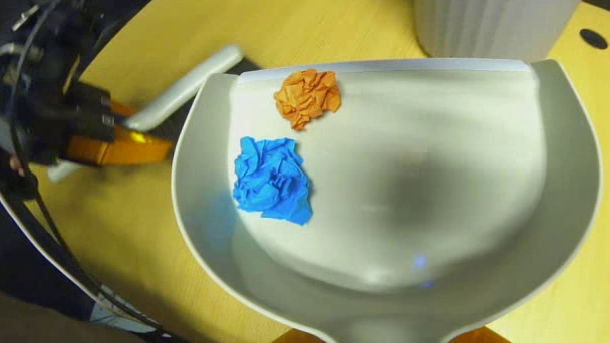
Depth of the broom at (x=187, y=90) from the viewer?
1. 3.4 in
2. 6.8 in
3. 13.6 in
3

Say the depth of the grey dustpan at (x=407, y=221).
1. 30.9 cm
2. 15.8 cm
2

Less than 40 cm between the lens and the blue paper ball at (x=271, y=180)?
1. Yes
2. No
1

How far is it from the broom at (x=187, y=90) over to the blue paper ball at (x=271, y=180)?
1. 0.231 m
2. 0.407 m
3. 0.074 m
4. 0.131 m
1

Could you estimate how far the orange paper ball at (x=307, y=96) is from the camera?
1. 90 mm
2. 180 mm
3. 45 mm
2

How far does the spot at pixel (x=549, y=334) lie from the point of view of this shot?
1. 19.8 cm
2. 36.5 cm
1

